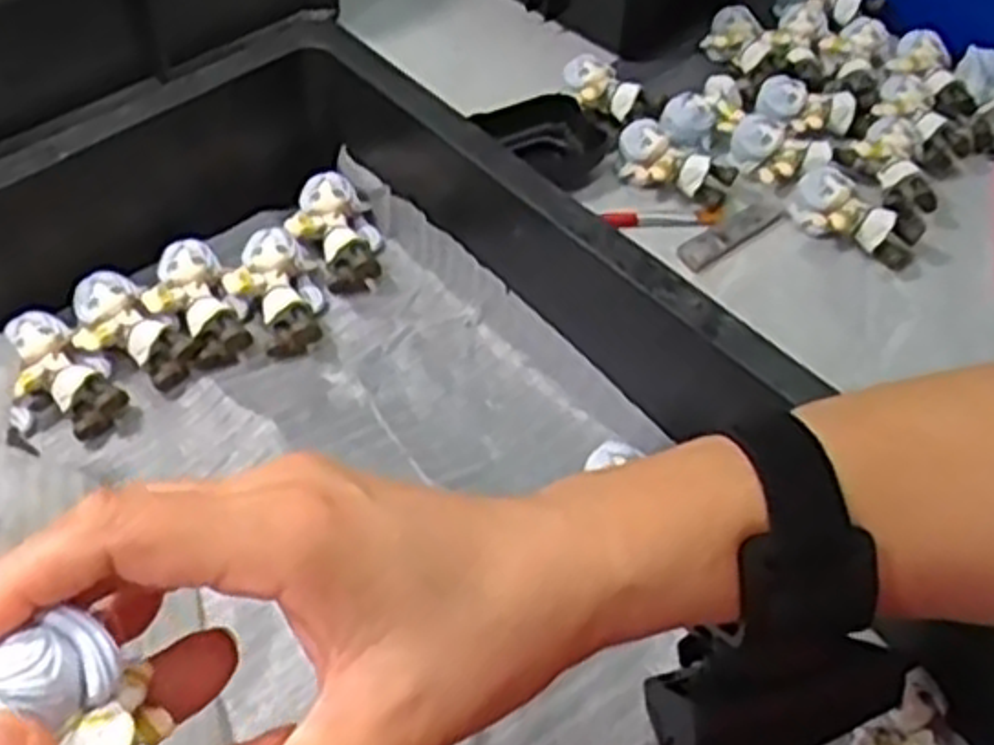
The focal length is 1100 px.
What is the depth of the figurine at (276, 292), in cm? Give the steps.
Edge pixels: (248, 239), (316, 342)
Real size ≈ 5.8 cm
Apparent size = √((316 − 248)² + (342 − 239)²) = 123 px
Depth = focal length × real size / apparent size = 1100 × 5.8 / 123 = 51.9 cm
